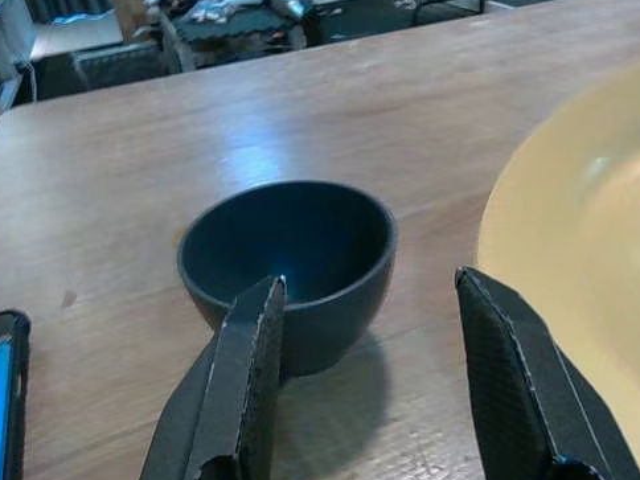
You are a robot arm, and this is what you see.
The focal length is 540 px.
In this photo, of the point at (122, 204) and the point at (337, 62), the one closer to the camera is the point at (122, 204).
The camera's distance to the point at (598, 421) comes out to 6.9 cm.
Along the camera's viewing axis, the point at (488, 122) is 48.2 cm out.
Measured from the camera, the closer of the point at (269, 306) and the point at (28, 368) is the point at (269, 306).
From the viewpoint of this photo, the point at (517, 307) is 8.9 cm away.
